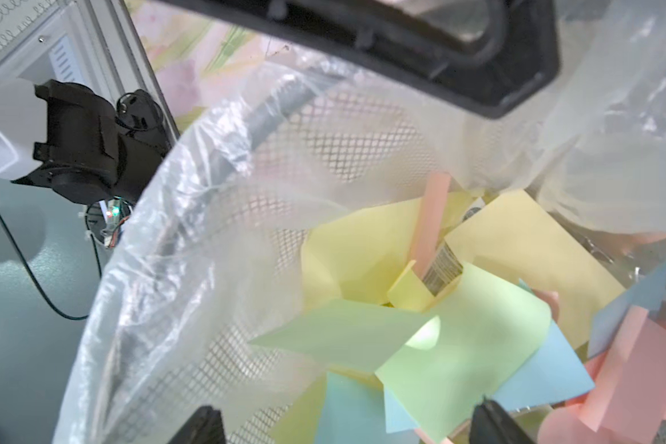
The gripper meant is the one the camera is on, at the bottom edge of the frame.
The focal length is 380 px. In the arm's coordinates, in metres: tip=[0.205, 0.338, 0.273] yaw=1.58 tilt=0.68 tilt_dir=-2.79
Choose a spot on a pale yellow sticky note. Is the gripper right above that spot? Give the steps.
Pale yellow sticky note: pixel (510, 238)
Going straight down, the gripper lands at: (422, 317)
Gap right in the picture: about 0.057 m
Gap up in the picture: about 0.052 m
Picture right, in the arm's axes = (cos(yaw), sin(yaw)) = (cos(1.58), sin(1.58)) = (-0.009, 1.000)
Picture up, in the arm's axes = (-sin(yaw), cos(yaw)) = (-1.000, -0.009)
Move = gap right * picture right + gap up * picture up = 0.057 * (-0.009, 1.000) + 0.052 * (-1.000, -0.009) = (-0.053, 0.057) m
Goal = tip + move = (0.205, 0.338) + (-0.053, 0.057) = (0.152, 0.395) m
Distance to move = sqrt((-0.053)^2 + 0.057^2) = 0.078 m
Lined up (within 0.02 m)? 0.078 >= 0.02, so no
